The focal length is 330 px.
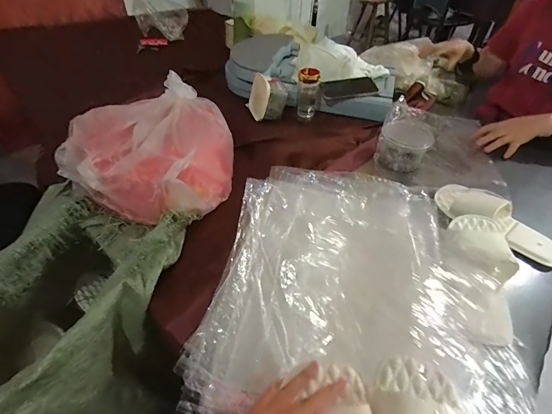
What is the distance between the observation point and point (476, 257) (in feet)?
1.733

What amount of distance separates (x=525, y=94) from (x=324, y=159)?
0.651 metres

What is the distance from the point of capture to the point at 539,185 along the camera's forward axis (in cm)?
72.0

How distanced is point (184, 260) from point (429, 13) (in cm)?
261.2

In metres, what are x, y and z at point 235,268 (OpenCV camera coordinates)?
(-0.062, 0.094, 0.502)

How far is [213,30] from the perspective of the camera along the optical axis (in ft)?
3.974

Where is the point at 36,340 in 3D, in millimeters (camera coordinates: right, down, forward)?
(-496, 277, 674)

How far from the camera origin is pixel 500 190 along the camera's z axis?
686 mm

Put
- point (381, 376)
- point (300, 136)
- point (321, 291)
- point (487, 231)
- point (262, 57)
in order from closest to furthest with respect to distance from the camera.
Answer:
point (381, 376)
point (321, 291)
point (487, 231)
point (300, 136)
point (262, 57)

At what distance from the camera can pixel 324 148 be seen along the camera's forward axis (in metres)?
0.778

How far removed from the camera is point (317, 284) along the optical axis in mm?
489

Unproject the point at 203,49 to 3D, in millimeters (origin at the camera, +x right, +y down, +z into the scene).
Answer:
(-271, -587, 1215)

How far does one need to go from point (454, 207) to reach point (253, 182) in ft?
1.289

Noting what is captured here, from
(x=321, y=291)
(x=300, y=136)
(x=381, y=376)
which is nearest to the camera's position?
(x=381, y=376)

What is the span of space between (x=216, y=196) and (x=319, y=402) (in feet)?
1.280

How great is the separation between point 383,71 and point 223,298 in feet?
2.638

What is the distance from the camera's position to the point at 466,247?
0.542m

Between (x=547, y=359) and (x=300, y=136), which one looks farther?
(x=300, y=136)

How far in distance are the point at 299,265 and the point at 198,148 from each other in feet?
0.823

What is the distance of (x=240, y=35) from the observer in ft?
3.422

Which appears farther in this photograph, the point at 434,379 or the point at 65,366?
the point at 65,366

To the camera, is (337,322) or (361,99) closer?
(337,322)

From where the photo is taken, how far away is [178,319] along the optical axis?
0.480 m
